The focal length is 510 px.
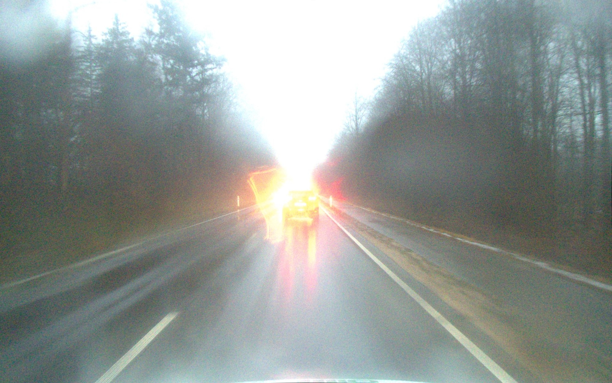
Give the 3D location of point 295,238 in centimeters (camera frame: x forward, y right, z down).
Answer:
(2336, -69, 215)

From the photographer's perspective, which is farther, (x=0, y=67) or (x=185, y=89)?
(x=185, y=89)

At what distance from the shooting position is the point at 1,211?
63.0ft

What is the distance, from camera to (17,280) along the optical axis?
9072 millimetres

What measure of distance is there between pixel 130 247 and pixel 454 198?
72.3 ft

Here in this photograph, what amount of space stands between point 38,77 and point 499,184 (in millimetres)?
19216

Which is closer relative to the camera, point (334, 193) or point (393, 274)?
point (393, 274)

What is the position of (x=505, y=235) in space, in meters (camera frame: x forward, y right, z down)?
(24.61, 9.31, 2.13)

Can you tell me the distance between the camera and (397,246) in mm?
14918

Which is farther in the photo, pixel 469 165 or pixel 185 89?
pixel 185 89

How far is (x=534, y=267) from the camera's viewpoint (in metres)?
11.6

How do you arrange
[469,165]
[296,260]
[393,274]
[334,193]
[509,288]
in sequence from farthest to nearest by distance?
[334,193]
[469,165]
[296,260]
[393,274]
[509,288]

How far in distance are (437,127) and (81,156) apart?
2290 cm

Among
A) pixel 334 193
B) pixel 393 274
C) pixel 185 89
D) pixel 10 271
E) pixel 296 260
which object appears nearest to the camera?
pixel 393 274

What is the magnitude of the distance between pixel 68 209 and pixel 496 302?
29835 millimetres

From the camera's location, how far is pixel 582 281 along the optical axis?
9719 millimetres

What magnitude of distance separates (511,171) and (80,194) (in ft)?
82.4

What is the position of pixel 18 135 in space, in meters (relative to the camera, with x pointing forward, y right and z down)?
(21.39, -12.14, -2.10)

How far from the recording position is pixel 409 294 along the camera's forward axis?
807 cm

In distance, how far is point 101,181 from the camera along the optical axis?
1359 inches

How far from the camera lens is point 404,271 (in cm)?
943

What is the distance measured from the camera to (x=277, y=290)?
764cm

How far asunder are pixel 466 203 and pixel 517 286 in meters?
21.1
